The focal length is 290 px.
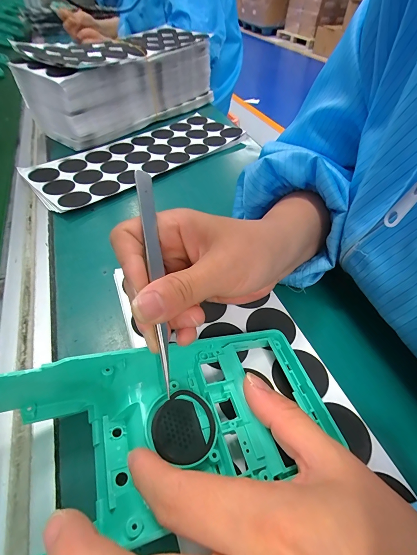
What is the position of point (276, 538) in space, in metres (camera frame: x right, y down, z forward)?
(0.020, 0.078, 0.086)

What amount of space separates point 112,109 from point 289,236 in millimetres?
375

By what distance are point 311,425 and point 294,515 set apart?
0.048 metres

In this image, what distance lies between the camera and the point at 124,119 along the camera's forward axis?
0.441 metres

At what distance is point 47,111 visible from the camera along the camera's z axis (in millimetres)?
388

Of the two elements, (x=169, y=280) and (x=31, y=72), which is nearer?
(x=169, y=280)

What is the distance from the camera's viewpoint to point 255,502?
0.307ft

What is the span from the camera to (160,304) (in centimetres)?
14.0

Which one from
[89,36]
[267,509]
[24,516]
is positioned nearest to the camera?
[267,509]

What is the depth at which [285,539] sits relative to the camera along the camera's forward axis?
3.36 inches

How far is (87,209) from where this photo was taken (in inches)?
12.37

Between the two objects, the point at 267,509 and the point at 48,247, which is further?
the point at 48,247

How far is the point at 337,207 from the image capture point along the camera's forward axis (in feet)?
0.665

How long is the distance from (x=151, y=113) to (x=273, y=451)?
504mm

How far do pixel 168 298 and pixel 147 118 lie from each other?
434 mm

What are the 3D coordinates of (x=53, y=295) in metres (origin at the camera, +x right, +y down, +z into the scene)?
(-0.127, 0.015, 0.235)

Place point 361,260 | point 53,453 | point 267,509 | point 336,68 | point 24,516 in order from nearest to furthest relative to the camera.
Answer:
point 267,509
point 24,516
point 53,453
point 361,260
point 336,68

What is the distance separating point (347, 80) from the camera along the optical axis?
231 mm

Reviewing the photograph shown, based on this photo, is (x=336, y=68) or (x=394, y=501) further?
(x=336, y=68)

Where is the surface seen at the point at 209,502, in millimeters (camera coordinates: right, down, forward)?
(0, 76, 97)

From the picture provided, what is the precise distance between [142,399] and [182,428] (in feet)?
0.087

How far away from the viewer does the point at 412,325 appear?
165 mm

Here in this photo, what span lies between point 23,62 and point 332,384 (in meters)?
0.500
